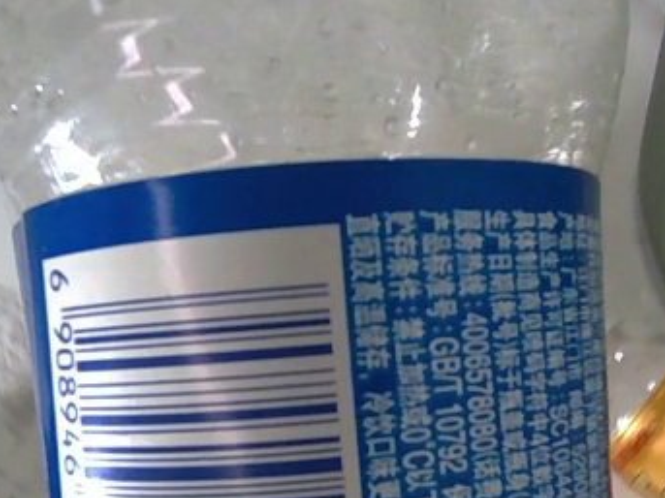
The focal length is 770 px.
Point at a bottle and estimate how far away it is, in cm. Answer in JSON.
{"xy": [406, 219], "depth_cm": 5.1}
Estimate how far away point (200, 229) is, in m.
0.051
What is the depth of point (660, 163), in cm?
27.0
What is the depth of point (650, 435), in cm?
24.1
